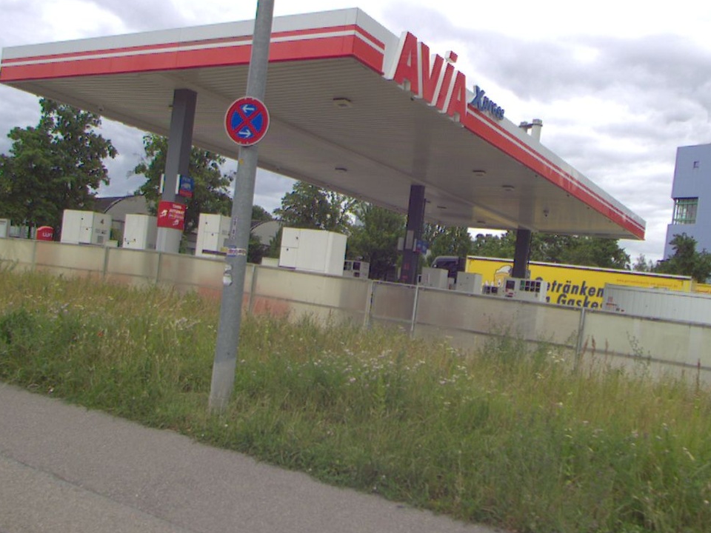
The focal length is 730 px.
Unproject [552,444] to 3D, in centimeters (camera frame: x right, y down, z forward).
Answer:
(132, 115, 483)

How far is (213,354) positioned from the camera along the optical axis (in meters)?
7.73

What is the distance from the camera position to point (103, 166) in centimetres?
6346

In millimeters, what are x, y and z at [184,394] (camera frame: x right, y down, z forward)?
(-1572, 1146, 6718)

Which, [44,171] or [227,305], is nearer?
[227,305]

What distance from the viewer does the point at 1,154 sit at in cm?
5538

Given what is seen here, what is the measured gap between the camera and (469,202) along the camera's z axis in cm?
2769

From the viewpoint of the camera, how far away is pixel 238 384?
700 cm

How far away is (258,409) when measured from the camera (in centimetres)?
597

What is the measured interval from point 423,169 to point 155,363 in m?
16.2

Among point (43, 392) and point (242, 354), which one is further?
point (242, 354)

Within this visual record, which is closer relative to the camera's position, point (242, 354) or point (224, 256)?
point (242, 354)

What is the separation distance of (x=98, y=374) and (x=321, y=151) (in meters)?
15.2

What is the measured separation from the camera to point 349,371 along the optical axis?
20.8 ft

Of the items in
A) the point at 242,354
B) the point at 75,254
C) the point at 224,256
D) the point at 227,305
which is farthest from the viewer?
the point at 75,254

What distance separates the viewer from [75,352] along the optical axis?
24.4 feet

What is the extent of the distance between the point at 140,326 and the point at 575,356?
17.3ft

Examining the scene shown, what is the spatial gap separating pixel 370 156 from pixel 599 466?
56.0 ft

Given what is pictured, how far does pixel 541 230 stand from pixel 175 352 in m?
29.3

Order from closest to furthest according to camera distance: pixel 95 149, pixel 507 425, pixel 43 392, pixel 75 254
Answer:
pixel 507 425 → pixel 43 392 → pixel 75 254 → pixel 95 149

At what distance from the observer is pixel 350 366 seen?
6564mm

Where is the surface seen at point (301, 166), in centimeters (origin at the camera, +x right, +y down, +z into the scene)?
(-185, -326, 2525)

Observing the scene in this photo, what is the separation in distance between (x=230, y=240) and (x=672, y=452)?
1122 cm
